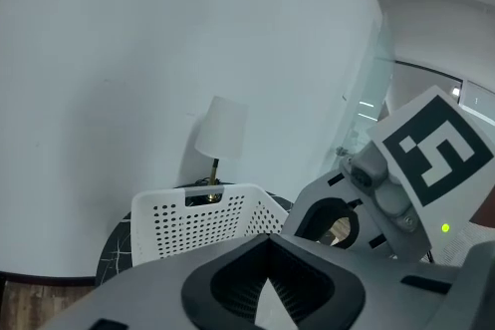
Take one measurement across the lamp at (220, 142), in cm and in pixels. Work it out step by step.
True size ≈ 13.9 cm
Edges: (198, 135), (241, 149)
Size in pixels = √((241 - 198)² + (149 - 135)²) = 45 px
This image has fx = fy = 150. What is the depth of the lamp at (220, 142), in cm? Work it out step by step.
Distance from the camera = focal length × true size / size in pixels = 150 × 13.9 / 45 = 46.3 cm
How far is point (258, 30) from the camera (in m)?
0.49
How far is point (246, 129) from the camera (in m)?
0.67
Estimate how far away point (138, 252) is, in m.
0.12
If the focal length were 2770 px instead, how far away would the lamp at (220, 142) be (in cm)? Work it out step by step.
Distance from the camera = focal length × true size / size in pixels = 2770 × 13.9 / 45 = 855.6 cm
